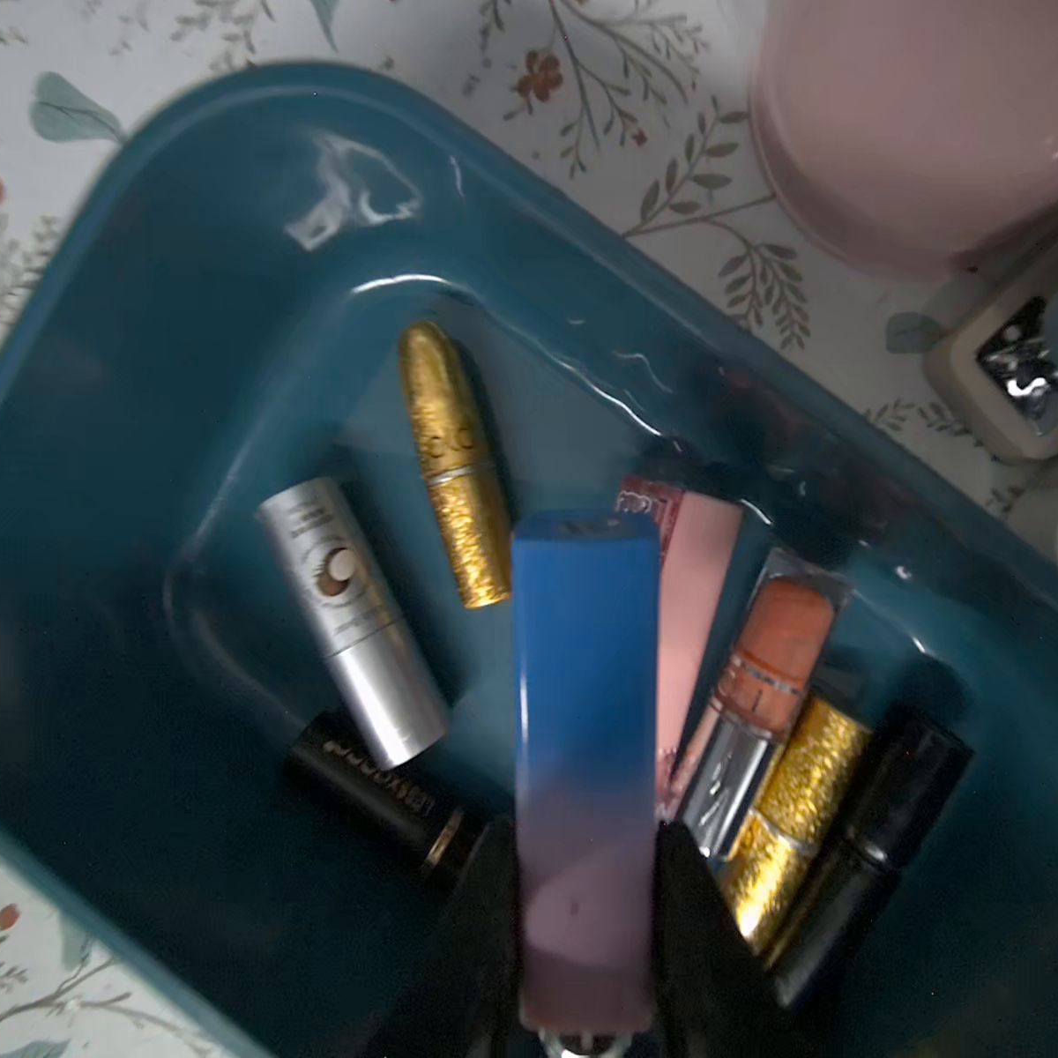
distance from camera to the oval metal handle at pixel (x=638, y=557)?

I can't spot any oval metal handle.

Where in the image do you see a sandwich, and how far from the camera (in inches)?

I can't tell, because I don't see any sandwich.

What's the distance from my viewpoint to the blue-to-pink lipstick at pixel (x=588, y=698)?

3.1 inches

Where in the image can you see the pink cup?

(x=967, y=121)

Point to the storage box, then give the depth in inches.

(x=77, y=513), 5.6 inches

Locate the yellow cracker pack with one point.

I don't see the yellow cracker pack anywhere in the frame.

